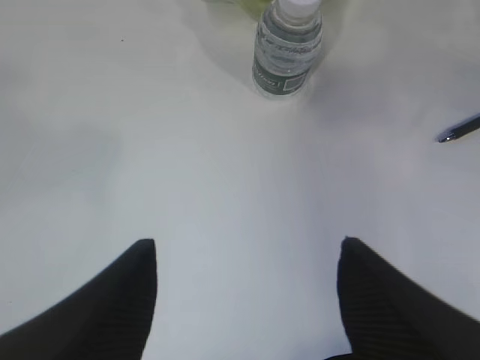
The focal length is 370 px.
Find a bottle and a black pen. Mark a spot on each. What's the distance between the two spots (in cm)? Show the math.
Bottle: at (289, 29), depth ≈ 29.2 cm
Black pen: at (463, 129), depth ≈ 41.7 cm
Offset across the image ≈ 22.2 cm
Depth offset = 41.7 - 29.2 = 12.5 cm
Total distance = √(offset across the image² + depth offset²) = √(22.2² + 12.5²) = 25.5 cm
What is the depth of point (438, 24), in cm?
44.1
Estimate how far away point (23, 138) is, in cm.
42.6
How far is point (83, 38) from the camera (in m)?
0.44
